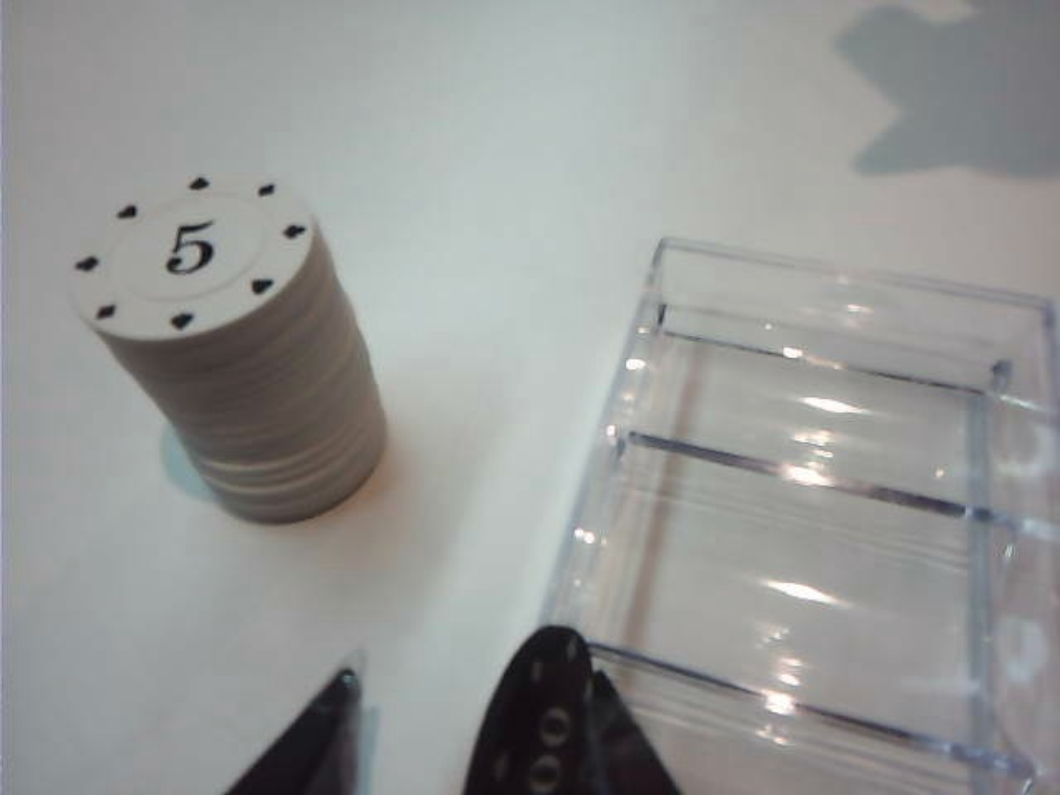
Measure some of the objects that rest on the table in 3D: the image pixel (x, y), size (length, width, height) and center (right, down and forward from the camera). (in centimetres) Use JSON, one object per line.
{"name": "white poker chip stack", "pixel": [224, 298], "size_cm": [3.7, 3.6, 5.5], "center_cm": [-4.9, -0.5, 14.0]}

